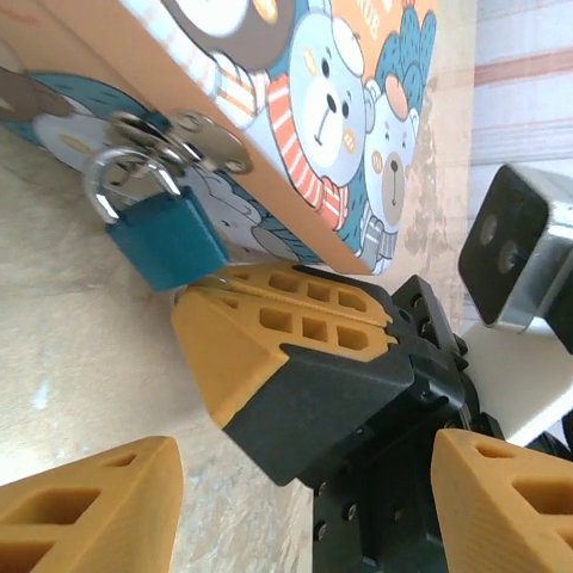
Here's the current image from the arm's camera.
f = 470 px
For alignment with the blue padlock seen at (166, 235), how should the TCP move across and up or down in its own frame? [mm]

Left by 37 mm and up by 30 mm.

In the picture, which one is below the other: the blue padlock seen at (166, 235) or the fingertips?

The fingertips.

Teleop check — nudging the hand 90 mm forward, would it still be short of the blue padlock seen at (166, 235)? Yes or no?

No.

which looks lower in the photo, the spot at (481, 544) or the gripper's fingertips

The spot at (481, 544).

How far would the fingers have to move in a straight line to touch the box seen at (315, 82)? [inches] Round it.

About 3 in.

